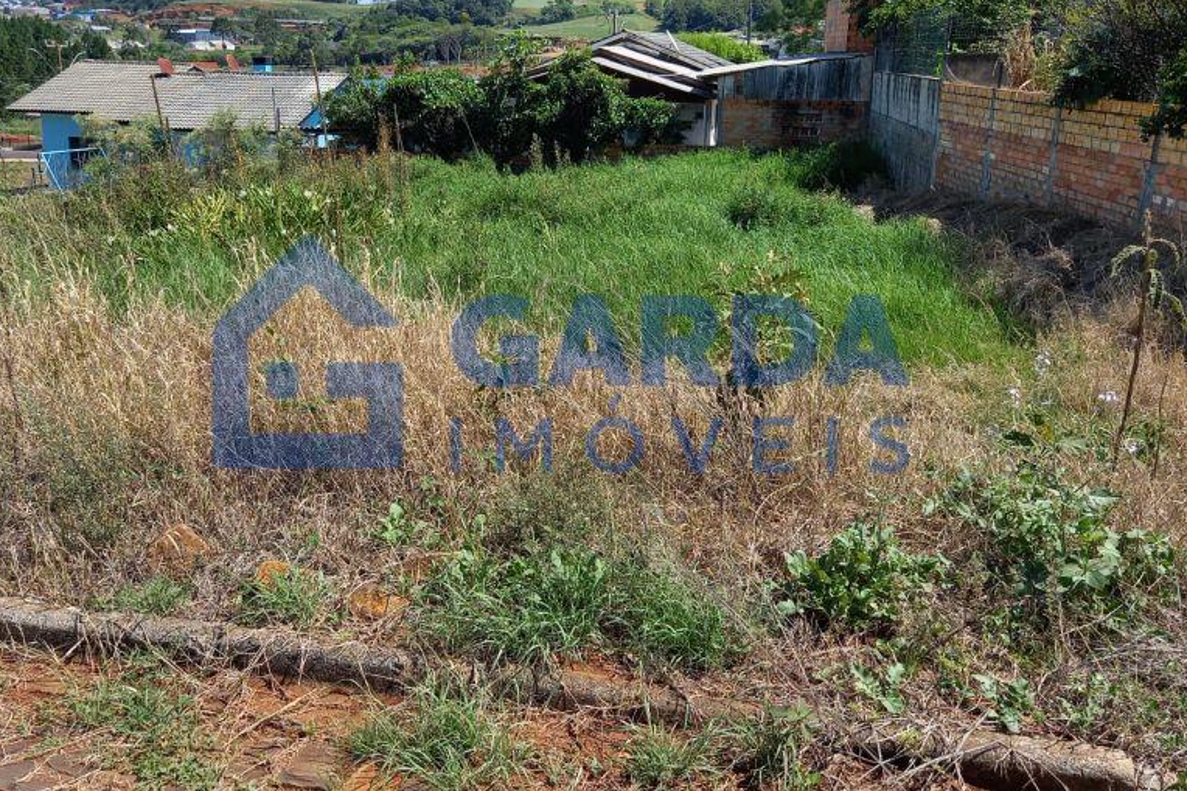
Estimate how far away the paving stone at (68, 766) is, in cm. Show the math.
Edge pixels: (48, 759), (94, 770)
Physical size ≈ 12.8 cm
Apparent size = √((94 - 48)² + (770 - 759)²) = 47 px
Focal length ≈ 960 px
Depth = focal length · physical size / apparent size = 960 · 12.8 / 47 = 261.4 cm
